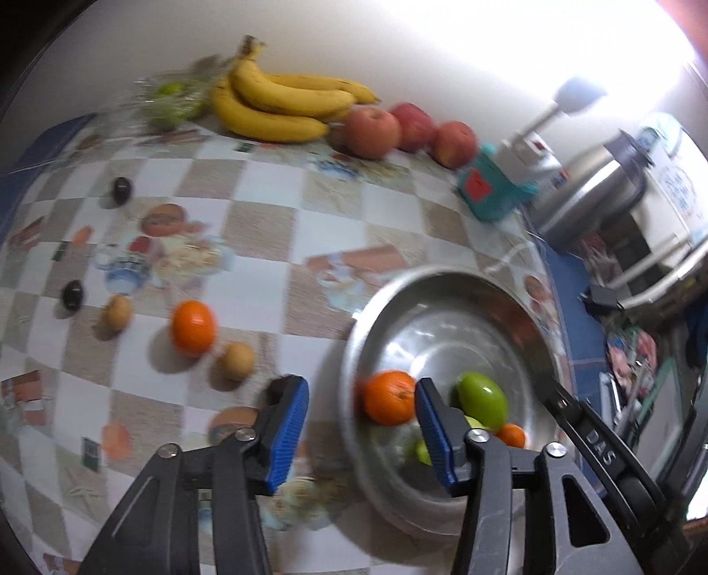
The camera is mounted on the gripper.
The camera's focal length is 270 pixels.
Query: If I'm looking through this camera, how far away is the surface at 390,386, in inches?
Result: 6.8 inches.
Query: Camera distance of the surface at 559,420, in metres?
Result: 0.126 metres.
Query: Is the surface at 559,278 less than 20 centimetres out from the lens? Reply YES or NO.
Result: NO.
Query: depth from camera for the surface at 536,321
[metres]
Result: 0.242 metres.
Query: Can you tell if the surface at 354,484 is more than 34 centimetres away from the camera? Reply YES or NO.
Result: NO.
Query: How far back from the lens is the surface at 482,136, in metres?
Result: 0.380 metres.
